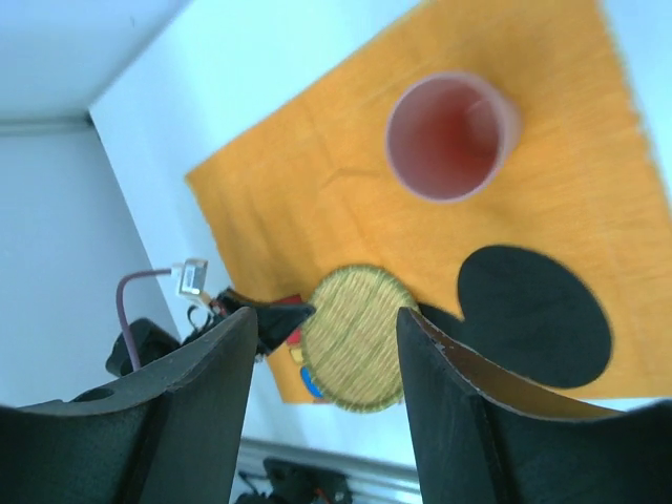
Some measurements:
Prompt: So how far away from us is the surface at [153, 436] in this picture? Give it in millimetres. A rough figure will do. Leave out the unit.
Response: 63

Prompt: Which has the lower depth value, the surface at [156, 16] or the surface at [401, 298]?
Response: surface at [401, 298]

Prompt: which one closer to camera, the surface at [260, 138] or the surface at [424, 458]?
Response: surface at [424, 458]

